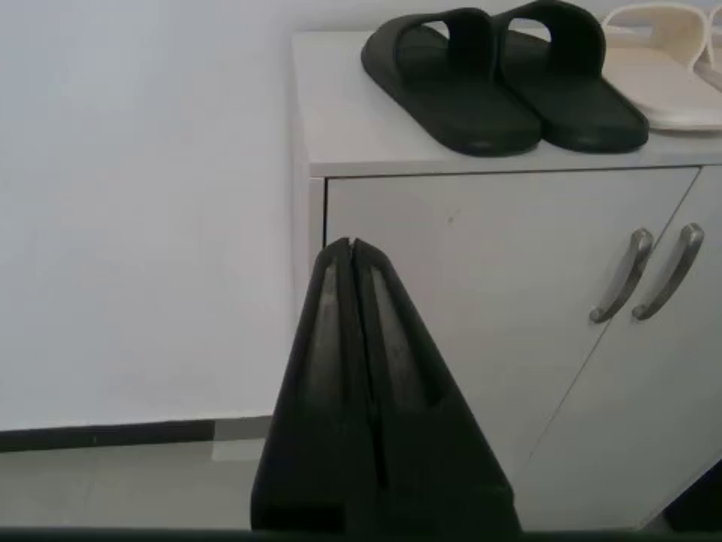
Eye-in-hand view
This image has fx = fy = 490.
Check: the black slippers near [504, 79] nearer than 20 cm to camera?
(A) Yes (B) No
B
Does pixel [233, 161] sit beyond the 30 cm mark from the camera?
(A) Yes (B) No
A
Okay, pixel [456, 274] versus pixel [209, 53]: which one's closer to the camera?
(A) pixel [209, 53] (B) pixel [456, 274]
B
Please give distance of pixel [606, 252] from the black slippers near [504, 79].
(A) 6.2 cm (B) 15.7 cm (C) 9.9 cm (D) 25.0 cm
B
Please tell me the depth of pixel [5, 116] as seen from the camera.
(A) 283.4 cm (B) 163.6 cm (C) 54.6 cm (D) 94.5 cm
C
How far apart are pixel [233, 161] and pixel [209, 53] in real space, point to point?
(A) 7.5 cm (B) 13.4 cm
B
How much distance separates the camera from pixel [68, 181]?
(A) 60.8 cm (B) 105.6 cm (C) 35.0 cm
A
